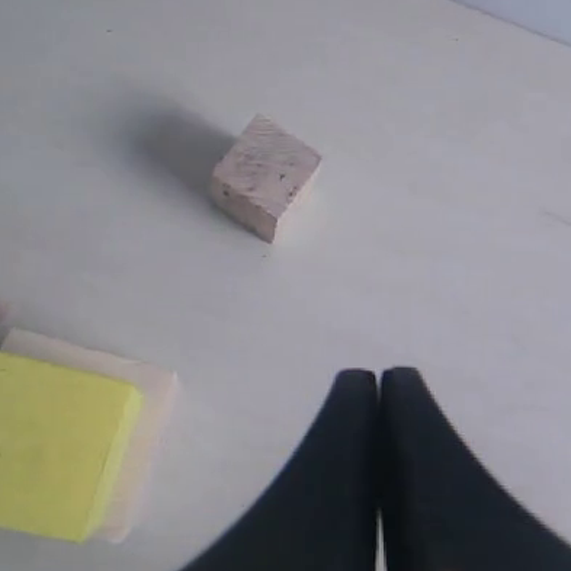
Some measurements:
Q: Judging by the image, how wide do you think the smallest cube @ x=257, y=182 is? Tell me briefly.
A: The true width of the smallest cube @ x=257, y=182 is 4.8cm.
